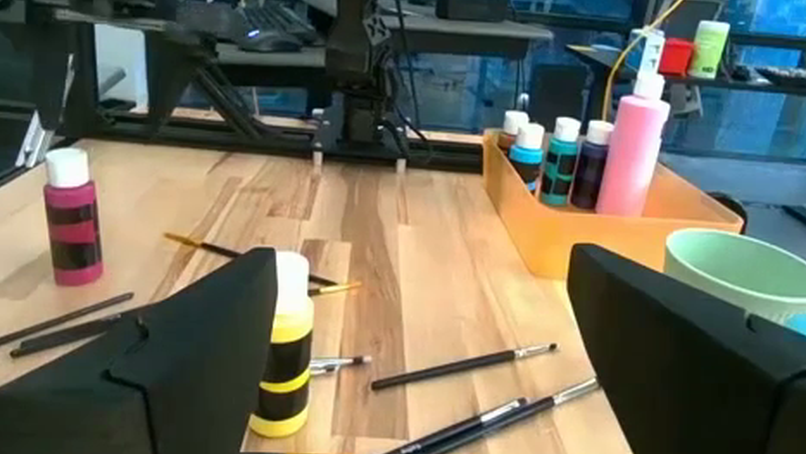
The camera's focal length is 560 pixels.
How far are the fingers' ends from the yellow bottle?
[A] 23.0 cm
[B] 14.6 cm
[A]
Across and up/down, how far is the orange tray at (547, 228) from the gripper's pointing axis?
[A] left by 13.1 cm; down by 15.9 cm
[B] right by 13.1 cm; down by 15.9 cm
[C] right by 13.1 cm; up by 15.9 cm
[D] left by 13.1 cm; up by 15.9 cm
[B]
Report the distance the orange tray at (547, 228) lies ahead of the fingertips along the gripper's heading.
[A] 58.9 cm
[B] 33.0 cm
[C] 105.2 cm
[B]
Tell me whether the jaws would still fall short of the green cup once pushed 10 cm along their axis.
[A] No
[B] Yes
[B]
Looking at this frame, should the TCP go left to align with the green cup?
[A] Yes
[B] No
[B]
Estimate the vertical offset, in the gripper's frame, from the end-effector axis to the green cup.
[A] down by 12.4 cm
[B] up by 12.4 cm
[A]
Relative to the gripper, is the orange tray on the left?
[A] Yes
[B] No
[B]
